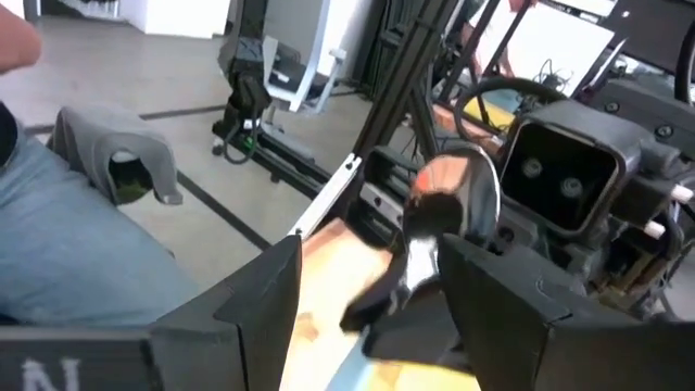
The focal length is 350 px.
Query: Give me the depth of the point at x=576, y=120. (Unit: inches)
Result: About 5.9 inches.
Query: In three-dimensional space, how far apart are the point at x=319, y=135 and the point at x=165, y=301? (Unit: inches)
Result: About 91.3 inches.
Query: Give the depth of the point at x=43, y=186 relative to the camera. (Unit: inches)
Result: About 18.4 inches.
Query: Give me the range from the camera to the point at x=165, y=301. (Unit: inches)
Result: About 17.7 inches.
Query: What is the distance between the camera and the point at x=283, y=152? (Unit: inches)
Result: About 24.8 inches.
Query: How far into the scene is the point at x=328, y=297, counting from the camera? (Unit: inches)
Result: About 16.3 inches.
